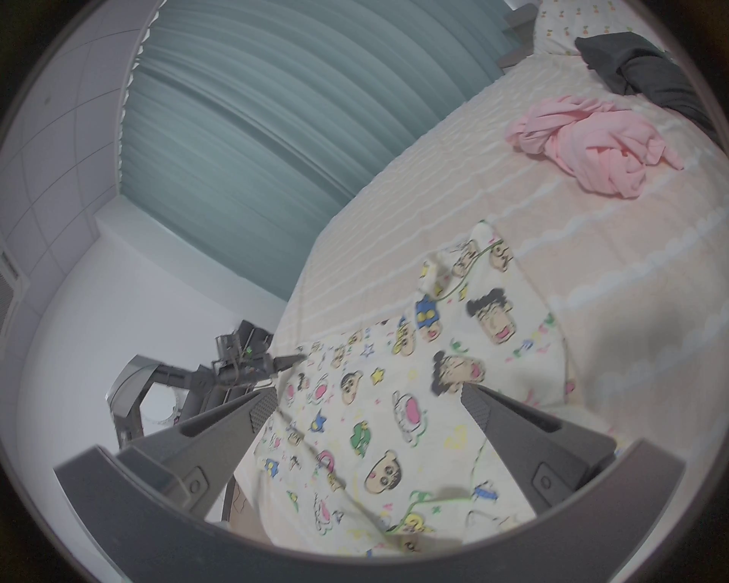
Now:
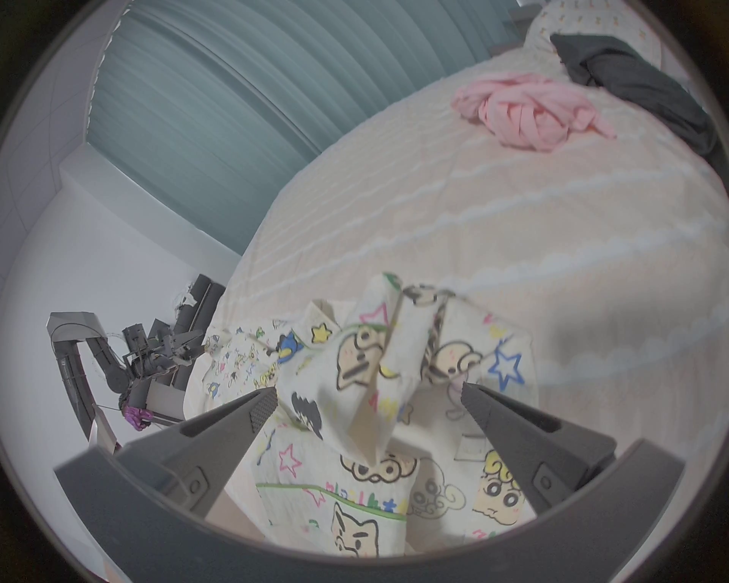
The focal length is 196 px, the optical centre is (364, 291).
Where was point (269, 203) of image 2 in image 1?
[307, 249]
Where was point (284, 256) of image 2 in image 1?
[339, 321]
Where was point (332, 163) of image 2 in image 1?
[372, 210]
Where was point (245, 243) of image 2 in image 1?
[290, 285]
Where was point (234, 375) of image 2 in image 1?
[298, 460]
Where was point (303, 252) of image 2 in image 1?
[364, 322]
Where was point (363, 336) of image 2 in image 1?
moved
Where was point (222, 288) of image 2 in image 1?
[266, 333]
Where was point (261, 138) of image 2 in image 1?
[293, 187]
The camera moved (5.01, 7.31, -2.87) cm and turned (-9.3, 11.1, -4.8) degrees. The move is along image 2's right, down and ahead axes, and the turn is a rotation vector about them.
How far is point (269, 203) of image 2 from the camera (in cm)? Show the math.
Match in image 1: (307, 249)
Lens distortion: too large to triangulate
Depth by eye ≈ 156.6 cm
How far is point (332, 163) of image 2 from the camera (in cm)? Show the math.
Match in image 1: (372, 210)
Lens distortion: too large to triangulate
Depth by eye ≈ 66.2 cm
